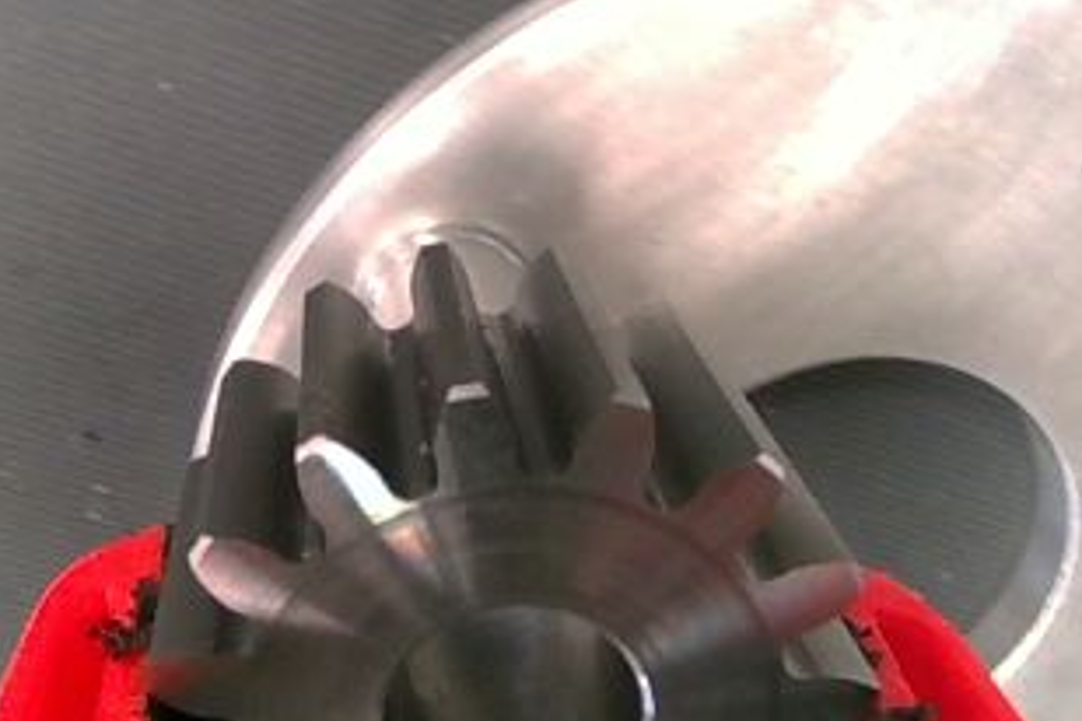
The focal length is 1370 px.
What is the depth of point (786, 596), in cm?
7.8
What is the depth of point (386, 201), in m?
0.127
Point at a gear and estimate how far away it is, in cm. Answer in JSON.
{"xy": [491, 663], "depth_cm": 7.7}
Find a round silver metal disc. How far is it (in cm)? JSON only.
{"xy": [1038, 155], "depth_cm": 12.8}
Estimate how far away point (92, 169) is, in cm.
13.0
